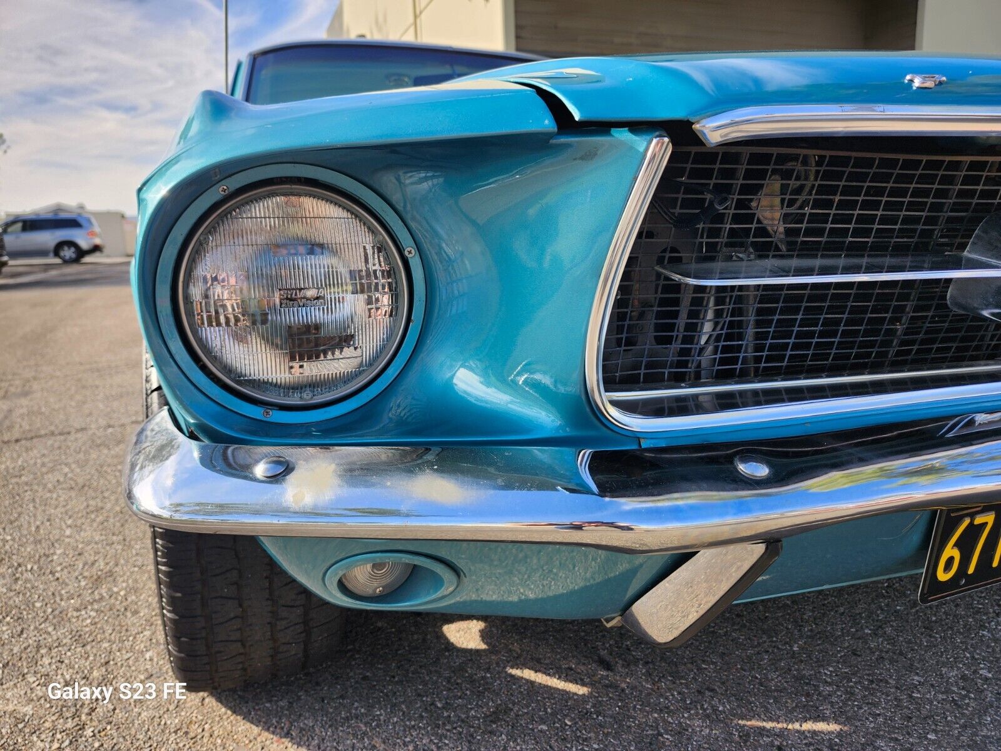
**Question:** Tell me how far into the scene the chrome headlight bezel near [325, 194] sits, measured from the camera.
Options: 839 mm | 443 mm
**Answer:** 839 mm

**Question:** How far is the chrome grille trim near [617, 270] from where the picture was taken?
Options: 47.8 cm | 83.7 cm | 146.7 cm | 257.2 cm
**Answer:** 83.7 cm

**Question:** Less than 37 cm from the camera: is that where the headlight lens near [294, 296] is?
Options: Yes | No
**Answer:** No

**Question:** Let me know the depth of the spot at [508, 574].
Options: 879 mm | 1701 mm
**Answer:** 879 mm

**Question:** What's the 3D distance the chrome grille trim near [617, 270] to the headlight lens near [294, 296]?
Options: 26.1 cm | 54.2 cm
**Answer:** 26.1 cm

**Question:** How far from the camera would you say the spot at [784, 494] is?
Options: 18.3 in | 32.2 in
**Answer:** 32.2 in

